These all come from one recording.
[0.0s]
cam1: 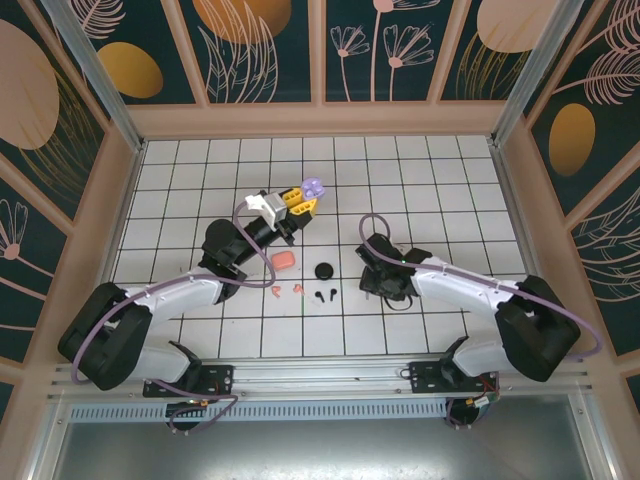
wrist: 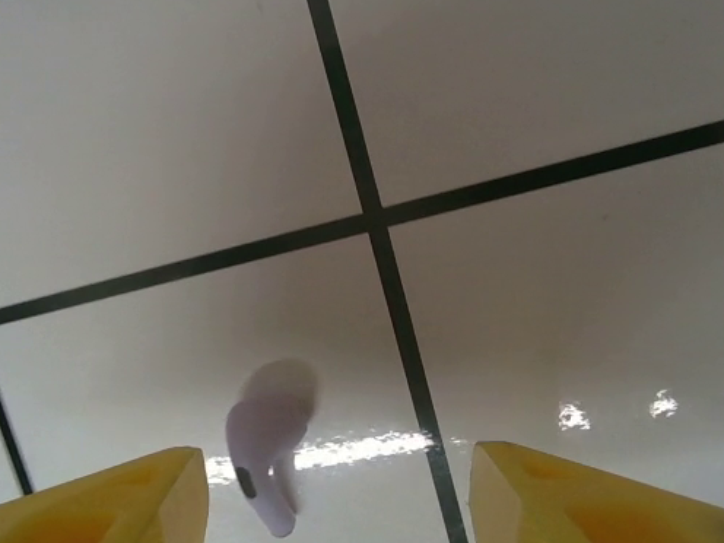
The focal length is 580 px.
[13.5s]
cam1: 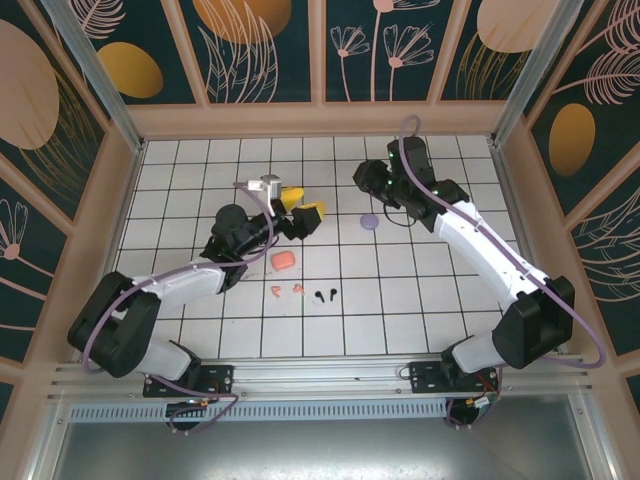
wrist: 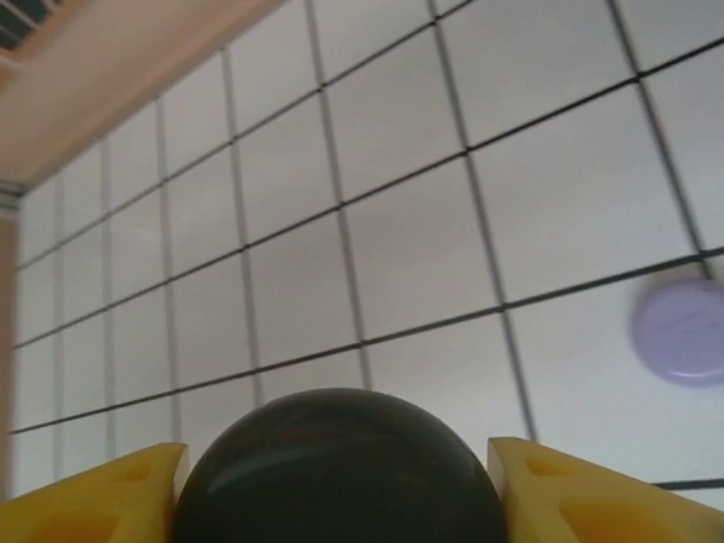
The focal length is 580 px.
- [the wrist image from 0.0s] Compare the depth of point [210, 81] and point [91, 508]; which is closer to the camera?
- Point [91, 508].
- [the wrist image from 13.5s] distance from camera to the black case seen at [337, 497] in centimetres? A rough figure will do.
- Approximately 8 cm.
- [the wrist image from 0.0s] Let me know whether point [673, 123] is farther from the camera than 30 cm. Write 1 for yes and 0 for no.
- 0
